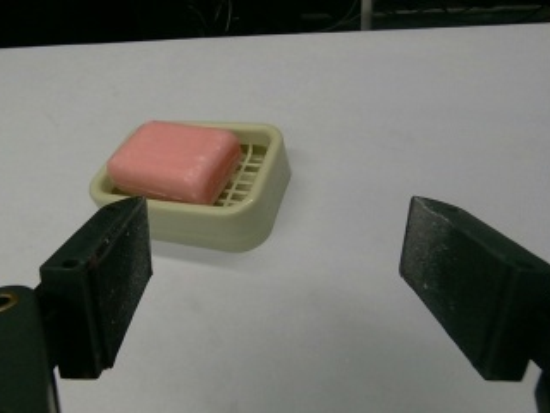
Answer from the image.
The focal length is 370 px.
1. Where in the image do you see a cream soap dish, and how far from the camera (in inches)? (Use 'absent' if it's out of view.)
x=262, y=214, 8.6 inches
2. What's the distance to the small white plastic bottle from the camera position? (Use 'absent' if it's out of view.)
absent
